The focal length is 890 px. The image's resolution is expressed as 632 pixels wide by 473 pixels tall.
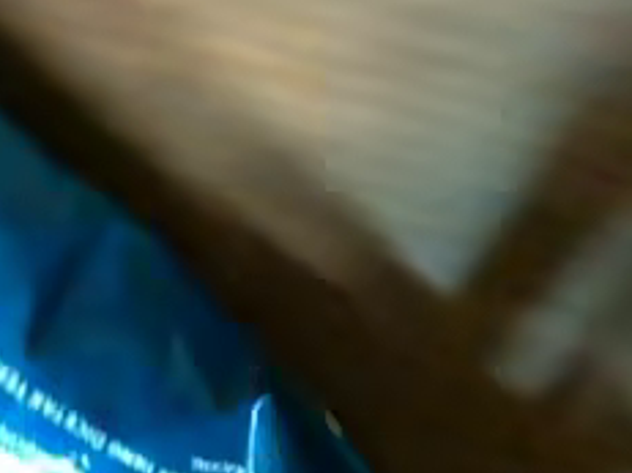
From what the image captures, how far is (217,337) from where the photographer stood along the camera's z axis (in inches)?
3.32

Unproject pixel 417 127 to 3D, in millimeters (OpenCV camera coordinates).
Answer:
(8, -9, 75)

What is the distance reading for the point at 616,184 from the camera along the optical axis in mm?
70

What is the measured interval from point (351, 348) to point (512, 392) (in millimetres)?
17

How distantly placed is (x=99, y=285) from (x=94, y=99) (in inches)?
0.81

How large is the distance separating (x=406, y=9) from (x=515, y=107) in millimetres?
11

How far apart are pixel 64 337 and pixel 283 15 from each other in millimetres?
34

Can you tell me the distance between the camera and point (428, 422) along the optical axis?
0.092 metres

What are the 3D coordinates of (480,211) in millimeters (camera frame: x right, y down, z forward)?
(14, -2, 76)

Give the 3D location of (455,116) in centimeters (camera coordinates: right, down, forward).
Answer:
(1.1, -1.0, 7.3)

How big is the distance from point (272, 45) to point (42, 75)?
29mm

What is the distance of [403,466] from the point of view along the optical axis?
97 millimetres

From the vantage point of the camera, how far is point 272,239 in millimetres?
89

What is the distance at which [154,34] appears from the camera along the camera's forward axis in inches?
3.27

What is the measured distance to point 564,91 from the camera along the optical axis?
6.8 cm

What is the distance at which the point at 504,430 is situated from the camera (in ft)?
0.286

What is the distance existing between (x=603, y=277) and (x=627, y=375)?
1.0 centimetres

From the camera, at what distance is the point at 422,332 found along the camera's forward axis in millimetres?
86
